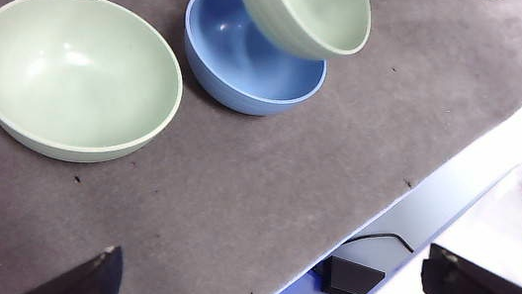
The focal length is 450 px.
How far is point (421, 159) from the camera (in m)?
0.51
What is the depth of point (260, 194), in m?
0.39
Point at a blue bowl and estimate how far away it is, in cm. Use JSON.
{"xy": [253, 77], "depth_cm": 45.1}
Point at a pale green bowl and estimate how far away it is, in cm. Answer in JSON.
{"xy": [75, 75], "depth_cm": 36.3}
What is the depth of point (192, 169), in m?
0.38
